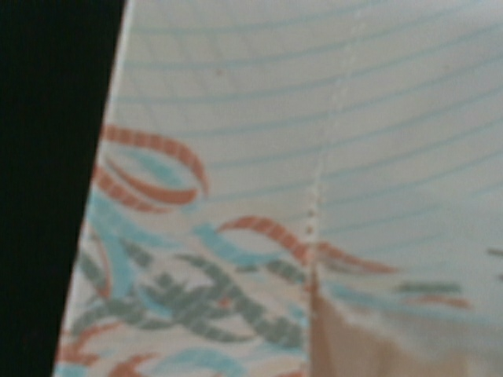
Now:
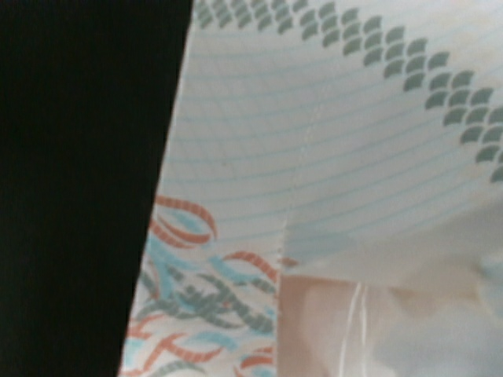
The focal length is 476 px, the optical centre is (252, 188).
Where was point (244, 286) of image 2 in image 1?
[254, 272]
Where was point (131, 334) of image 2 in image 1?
[65, 358]
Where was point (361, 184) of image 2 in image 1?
[441, 103]
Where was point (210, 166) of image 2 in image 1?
[195, 74]
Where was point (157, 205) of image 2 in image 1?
[106, 141]
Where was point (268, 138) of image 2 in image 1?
[291, 28]
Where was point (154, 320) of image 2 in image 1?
[103, 334]
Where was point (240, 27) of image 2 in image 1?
out of view
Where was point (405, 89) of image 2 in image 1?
out of view
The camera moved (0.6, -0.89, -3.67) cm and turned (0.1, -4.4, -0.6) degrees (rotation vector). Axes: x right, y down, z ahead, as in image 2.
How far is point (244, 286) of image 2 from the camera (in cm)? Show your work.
In image 1: (254, 272)
Lens distortion: small
Without the rotation = (254, 272) rotated by (-0.1, 4.4, 0.6) degrees = (290, 273)
Shift in x = 290 - 244 = 46 px
Pixels from centre = 290 - 252 = 38 px
Depth = (focal length * move right - pixels from centre * move ahead) / shift = (476 * 0.6 - 38 * (-3.67)) / 46 = (285.6 - (-139.46)) / 46 = 425.06 / 46 = 9.2 cm
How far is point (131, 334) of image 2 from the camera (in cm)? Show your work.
In image 1: (65, 358)
Lens distortion: small
Without the rotation = (65, 358) rotated by (-0.1, 4.4, 0.6) degrees = (104, 353)
Shift in x = 104 - 131 = -27 px
Pixels from centre = 104 - 252 = -148 px
Depth = (focal length * move right - pixels from centre * move ahead) / shift = (476 * 0.6 - (-148) * (-3.67)) / (-27) = (285.6 - 543.16) / (-27) = -257.56 / (-27) = 9.5 cm
